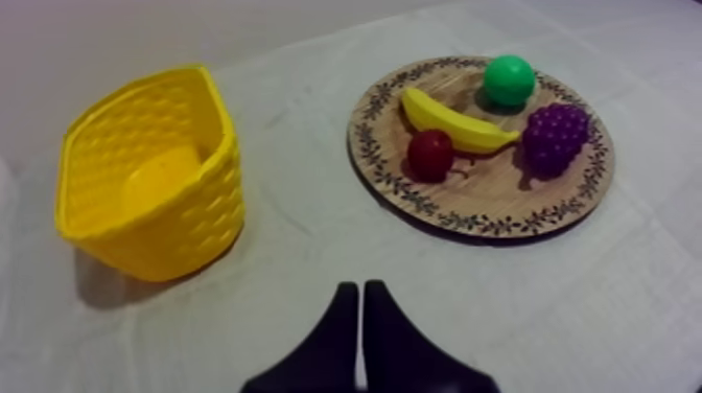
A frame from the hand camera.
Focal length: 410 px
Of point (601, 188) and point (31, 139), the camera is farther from point (31, 139).
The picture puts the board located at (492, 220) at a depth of 0.37 m.
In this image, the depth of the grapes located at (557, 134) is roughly 0.37 m.
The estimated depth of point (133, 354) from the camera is 0.33 m.
